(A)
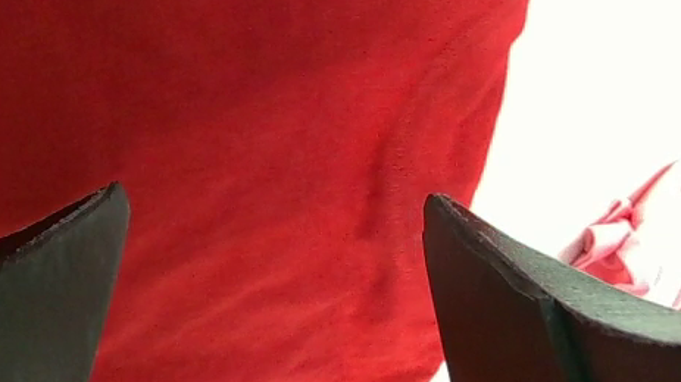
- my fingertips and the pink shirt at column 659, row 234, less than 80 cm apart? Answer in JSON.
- {"value": true}
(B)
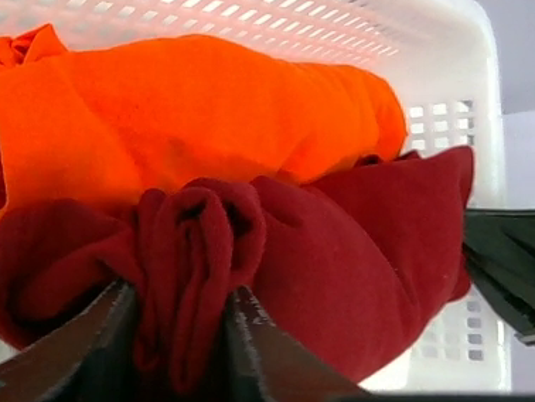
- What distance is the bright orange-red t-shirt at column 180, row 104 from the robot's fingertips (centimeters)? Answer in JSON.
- {"value_cm": 6.2}
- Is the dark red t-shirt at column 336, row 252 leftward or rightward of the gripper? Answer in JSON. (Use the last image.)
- {"value": "right"}
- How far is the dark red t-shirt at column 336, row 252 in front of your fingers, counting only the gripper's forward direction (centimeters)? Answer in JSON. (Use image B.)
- {"value_cm": 2.5}
